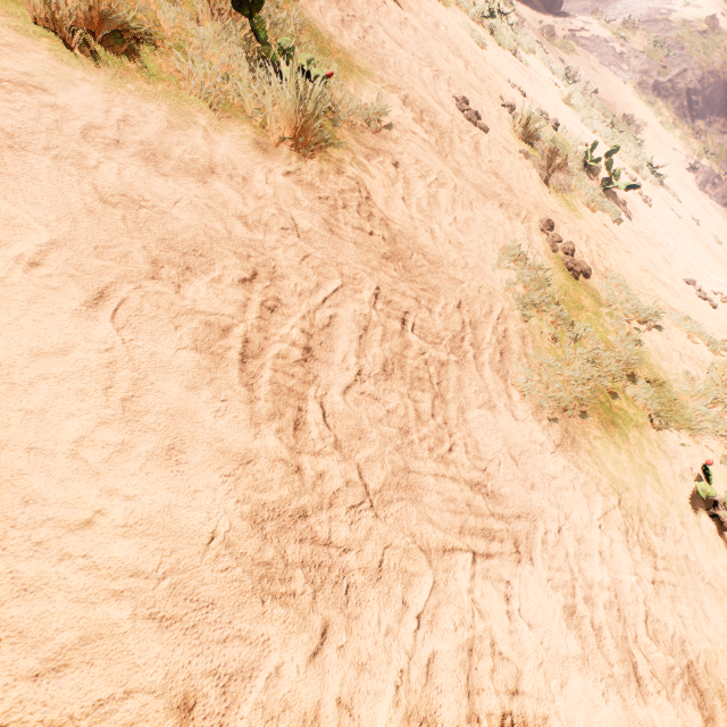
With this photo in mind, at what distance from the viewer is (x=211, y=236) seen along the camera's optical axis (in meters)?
1.66

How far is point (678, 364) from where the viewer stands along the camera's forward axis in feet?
13.3

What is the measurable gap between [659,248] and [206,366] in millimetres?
9238

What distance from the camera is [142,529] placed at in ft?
3.30

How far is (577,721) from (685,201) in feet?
71.6

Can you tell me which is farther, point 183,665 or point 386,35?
point 386,35

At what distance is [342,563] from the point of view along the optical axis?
4.16 feet

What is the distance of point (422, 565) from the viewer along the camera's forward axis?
1.39 meters

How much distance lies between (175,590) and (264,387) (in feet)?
2.26

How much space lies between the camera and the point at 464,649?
1302 millimetres

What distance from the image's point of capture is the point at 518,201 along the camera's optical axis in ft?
13.6

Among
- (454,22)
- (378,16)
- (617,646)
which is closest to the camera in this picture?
(617,646)

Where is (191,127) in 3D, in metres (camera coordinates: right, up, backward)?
(-0.91, 1.25, -1.93)

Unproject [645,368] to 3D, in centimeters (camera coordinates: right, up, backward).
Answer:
(284, -5, -365)

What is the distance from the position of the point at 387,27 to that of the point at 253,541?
6271 mm

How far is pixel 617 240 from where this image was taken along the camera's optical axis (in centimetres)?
584

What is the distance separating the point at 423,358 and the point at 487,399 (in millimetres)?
481

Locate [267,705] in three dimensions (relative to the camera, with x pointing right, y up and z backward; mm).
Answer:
(-258, -920, -976)

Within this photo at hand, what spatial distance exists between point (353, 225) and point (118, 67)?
4.65 ft

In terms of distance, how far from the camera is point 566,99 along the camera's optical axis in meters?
10.8

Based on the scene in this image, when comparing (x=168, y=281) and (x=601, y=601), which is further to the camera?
(x=601, y=601)

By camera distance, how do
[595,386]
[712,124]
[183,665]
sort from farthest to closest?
[712,124], [595,386], [183,665]

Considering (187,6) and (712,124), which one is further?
(712,124)
